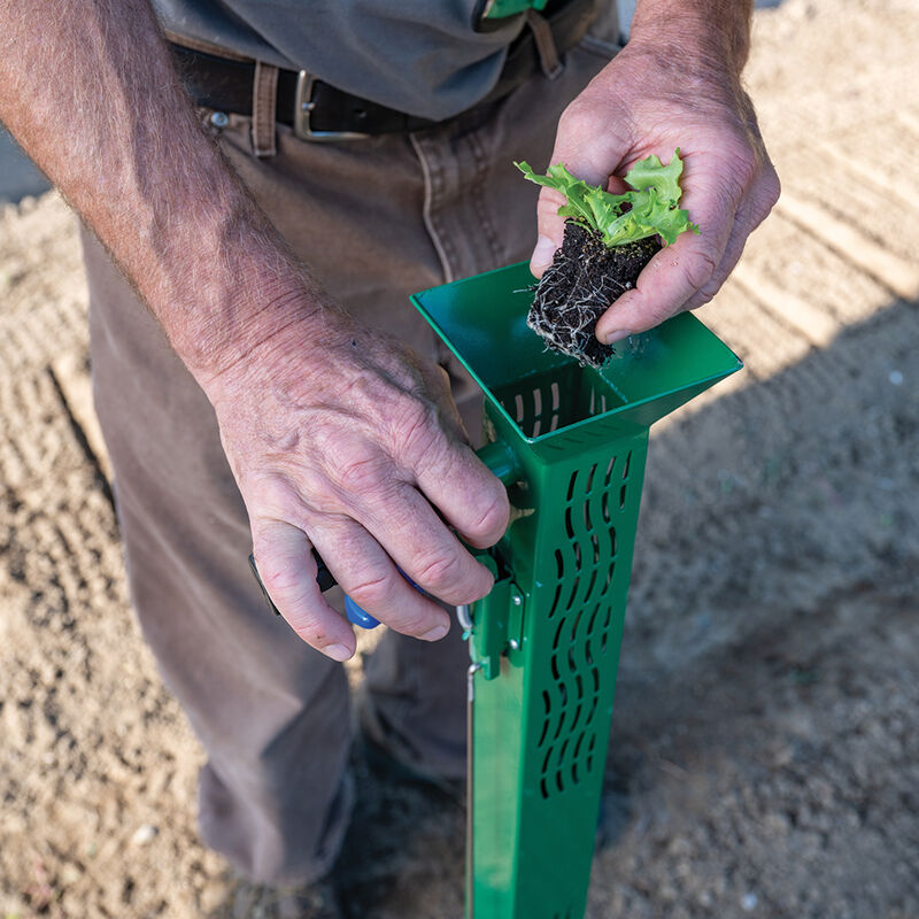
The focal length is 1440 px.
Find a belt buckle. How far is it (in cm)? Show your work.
Pixel: (307, 110)
Edges: (296, 75), (332, 139)
Span in the image = √((332 − 296)² + (139 − 75)²) = 73 px
Physical span ≈ 4.8 cm
Depth = focal length × physical span / span in the image = 1440 × 4.8 / 73 = 94.7 cm
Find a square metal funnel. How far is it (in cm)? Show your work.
Pixel: (558, 377)
Edges: (411, 299), (740, 368)
Span in the image = √((740 − 411)² + (368 − 299)²) = 336 px
Physical span ≈ 19.4 cm
Depth = focal length × physical span / span in the image = 1440 × 19.4 / 336 = 83.1 cm
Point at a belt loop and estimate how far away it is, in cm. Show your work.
Pixel: (264, 109)
Edges: (262, 156), (264, 63)
Span in the image = √((264 − 262)² + (156 − 63)²) = 93 px
Physical span ≈ 6.1 cm
Depth = focal length × physical span / span in the image = 1440 × 6.1 / 93 = 94.5 cm
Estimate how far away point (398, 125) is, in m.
0.985
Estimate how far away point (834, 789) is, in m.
1.339
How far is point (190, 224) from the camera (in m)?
0.798
